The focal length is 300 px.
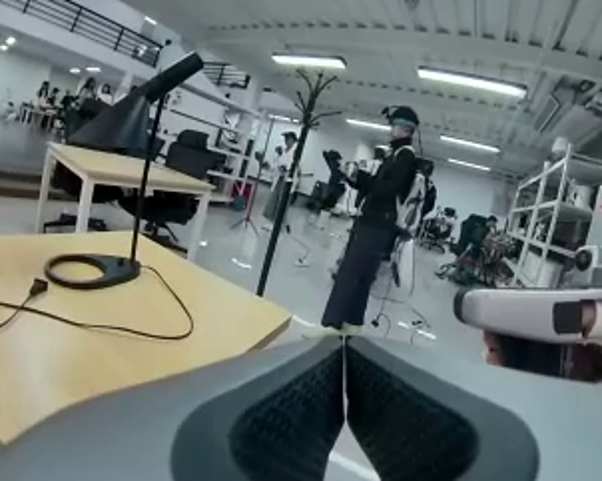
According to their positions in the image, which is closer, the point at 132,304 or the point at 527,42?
the point at 132,304

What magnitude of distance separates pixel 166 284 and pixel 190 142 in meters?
2.28

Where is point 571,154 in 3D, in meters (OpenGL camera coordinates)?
(2.432, 0.696, -2.009)

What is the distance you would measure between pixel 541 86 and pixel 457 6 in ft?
5.59

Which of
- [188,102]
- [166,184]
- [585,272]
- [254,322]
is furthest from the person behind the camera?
[188,102]

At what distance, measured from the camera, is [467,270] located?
4.59 metres

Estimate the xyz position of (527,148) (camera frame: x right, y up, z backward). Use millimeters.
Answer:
(3933, 1496, -4198)

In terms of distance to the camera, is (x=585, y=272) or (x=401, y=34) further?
(x=401, y=34)

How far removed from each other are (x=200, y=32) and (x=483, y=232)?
5.78 meters

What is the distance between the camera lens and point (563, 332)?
0.14 m

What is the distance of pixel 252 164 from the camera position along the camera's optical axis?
4.99m

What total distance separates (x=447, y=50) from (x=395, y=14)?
0.66 meters

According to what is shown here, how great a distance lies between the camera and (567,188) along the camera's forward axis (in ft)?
7.59

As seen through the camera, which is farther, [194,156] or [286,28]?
[286,28]

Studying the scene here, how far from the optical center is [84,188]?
4.953 ft

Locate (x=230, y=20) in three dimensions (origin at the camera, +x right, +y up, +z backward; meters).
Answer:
(-1.105, 3.089, -3.599)

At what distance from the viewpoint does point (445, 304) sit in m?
3.46

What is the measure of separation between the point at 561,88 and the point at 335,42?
9.123 feet

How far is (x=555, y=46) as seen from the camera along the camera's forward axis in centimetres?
185.6

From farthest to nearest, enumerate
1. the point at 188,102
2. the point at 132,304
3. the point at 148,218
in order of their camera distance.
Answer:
the point at 188,102, the point at 148,218, the point at 132,304

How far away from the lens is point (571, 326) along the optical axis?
13.3 cm

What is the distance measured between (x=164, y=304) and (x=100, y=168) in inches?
58.16

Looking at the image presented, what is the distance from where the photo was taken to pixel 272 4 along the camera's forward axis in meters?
2.91
